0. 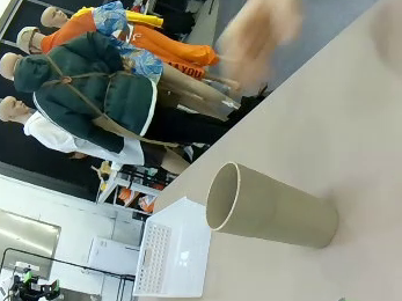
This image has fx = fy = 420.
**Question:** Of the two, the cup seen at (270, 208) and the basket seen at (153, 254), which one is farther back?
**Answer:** The basket

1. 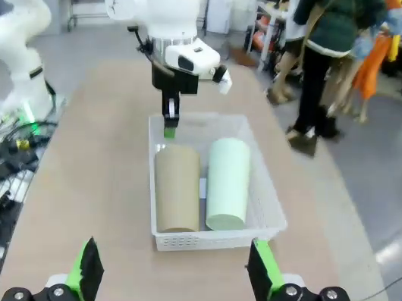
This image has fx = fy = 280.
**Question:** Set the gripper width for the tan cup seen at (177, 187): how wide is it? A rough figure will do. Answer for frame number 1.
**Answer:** 7 centimetres

